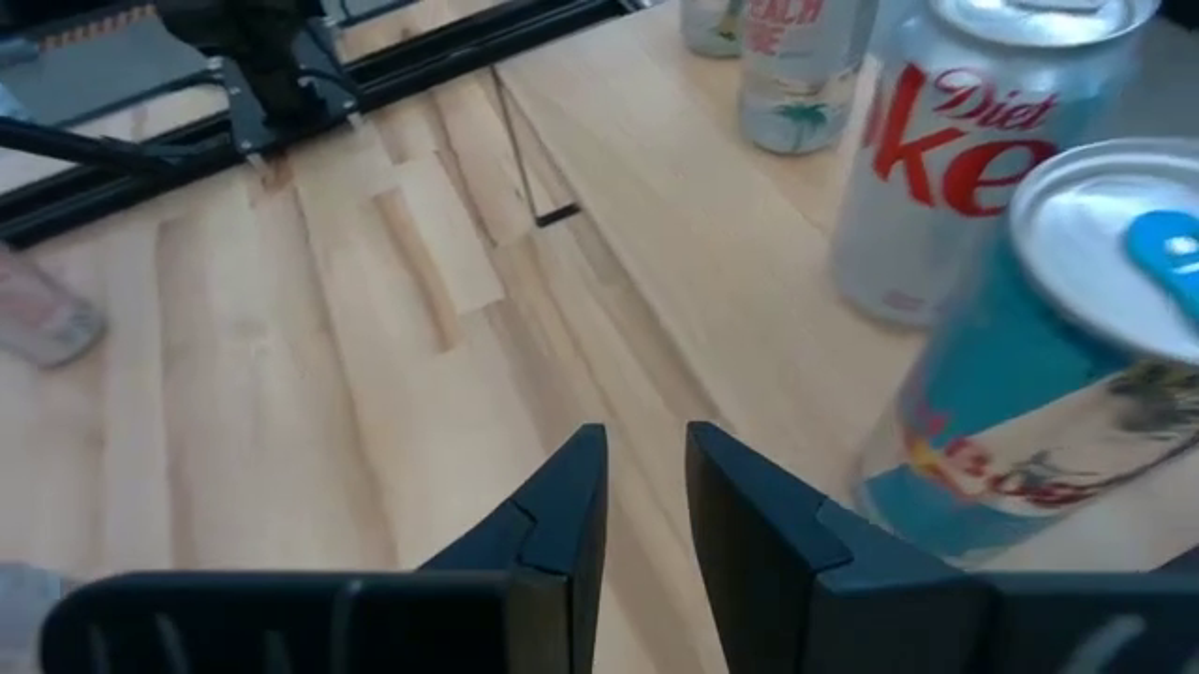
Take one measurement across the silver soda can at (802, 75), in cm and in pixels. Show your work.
True span ≈ 5.1 cm
Edge pixels: (742, 72), (854, 78)
Span in pixels = √((854 - 742)² + (78 - 72)²) = 112 px
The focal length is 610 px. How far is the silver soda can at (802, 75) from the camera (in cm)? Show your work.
Distance from the camera = focal length × true span / span in pixels = 610 × 5.1 / 112 = 27.8 cm
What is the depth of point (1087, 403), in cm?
11.7
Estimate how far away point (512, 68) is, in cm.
39.4
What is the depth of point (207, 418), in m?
0.455
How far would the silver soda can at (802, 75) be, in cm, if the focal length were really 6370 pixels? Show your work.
Distance from the camera = focal length × true span / span in pixels = 6370 × 5.1 / 112 = 290.1 cm
